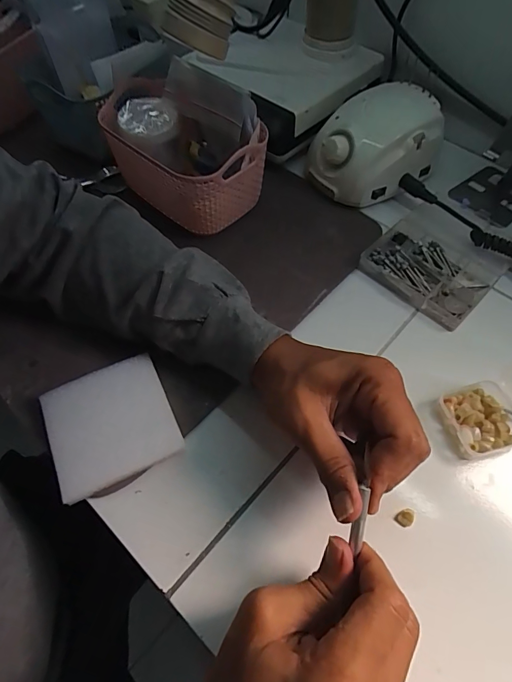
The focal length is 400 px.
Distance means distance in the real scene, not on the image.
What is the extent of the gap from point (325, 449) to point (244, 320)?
117mm

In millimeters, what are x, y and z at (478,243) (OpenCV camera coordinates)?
(238, -104, 424)

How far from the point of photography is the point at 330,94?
49.1 centimetres

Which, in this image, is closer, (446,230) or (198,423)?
(198,423)

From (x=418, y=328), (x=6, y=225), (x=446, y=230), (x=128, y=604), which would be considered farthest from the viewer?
(x=128, y=604)

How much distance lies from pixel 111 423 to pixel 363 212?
0.356m

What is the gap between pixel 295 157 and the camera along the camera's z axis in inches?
20.49

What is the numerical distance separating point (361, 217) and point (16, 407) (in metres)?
0.399

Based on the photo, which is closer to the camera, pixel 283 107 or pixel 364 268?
pixel 364 268

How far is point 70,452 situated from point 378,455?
228mm

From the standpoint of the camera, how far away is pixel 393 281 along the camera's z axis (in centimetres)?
40.3

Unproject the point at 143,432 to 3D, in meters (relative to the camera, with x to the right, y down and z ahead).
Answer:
(-0.089, 0.072, 0.315)

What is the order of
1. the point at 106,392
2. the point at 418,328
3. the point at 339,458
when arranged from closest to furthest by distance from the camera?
1. the point at 339,458
2. the point at 106,392
3. the point at 418,328

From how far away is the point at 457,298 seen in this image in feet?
1.294

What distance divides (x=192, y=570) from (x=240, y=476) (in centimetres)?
7.2

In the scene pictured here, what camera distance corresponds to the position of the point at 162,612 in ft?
1.764

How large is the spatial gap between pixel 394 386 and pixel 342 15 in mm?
481

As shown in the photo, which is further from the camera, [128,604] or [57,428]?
[128,604]

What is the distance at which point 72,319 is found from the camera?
370mm

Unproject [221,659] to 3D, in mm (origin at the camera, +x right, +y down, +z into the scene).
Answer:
(-19, 173, 216)

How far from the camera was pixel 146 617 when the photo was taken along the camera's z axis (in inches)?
21.03

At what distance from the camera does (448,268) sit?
405 millimetres

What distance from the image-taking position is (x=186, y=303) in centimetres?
31.7
